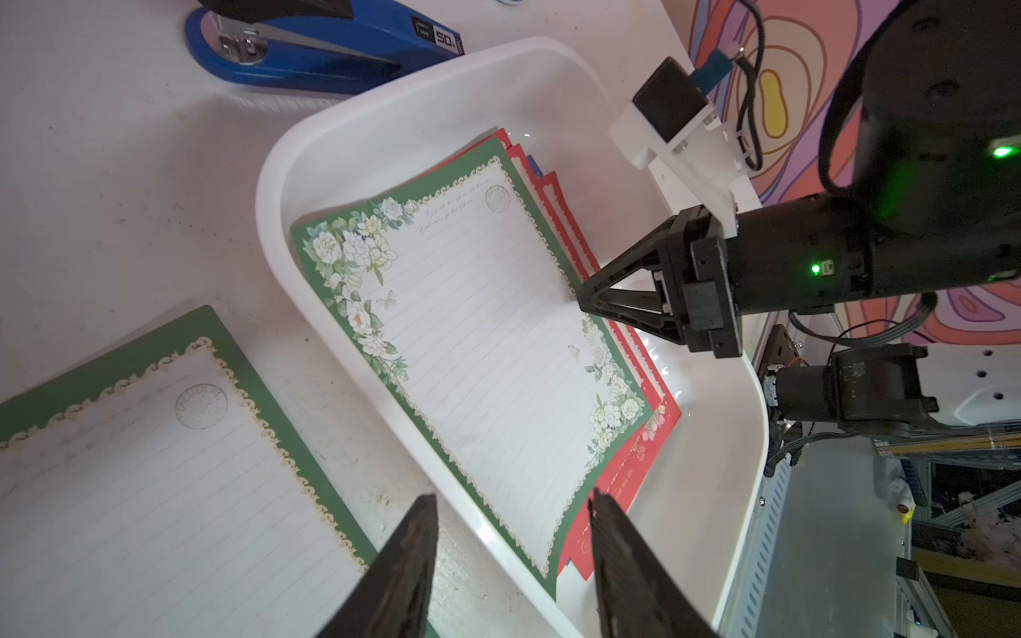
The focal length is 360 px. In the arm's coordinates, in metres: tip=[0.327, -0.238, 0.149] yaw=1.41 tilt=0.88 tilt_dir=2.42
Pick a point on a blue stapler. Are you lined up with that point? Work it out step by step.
Blue stapler: at (310, 45)
Where the gripper would land if it went straight down: (425, 476)
Offset right in the image: about -0.065 m
Offset up in the image: about 0.212 m
Image right, in the arm's axes = (cos(yaw), sin(yaw)) = (cos(1.41), sin(1.41)) = (0.160, 0.987)
Image up, in the arm's axes = (-sin(yaw), cos(yaw)) = (-0.987, 0.160)
Move = offset right * image right + offset up * image up = -0.065 * (0.160, 0.987) + 0.212 * (-0.987, 0.160) = (-0.220, -0.030) m
New position = tip + move = (0.327, -0.238) + (-0.220, -0.030) = (0.107, -0.268) m
Distance to move = sqrt((-0.220)^2 + (-0.030)^2) = 0.222 m
Lined up (within 0.02 m)? 0.222 >= 0.02, so no
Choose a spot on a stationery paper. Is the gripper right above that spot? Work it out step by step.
Stationery paper: at (178, 523)
Where the gripper would land if it went straight down: (425, 476)
Offset right in the image: about -0.086 m
Offset up in the image: about -0.020 m
Image right, in the arm's axes = (cos(yaw), sin(yaw)) = (cos(1.41), sin(1.41)) = (0.160, 0.987)
Image up, in the arm's axes = (-sin(yaw), cos(yaw)) = (-0.987, 0.160)
Move = offset right * image right + offset up * image up = -0.086 * (0.160, 0.987) + (-0.020) * (-0.987, 0.160) = (0.006, -0.088) m
New position = tip + move = (0.327, -0.238) + (0.006, -0.088) = (0.333, -0.326) m
Distance to move = sqrt(0.006^2 + (-0.088)^2) = 0.088 m
Lined up (within 0.02 m)? 0.088 >= 0.02, so no
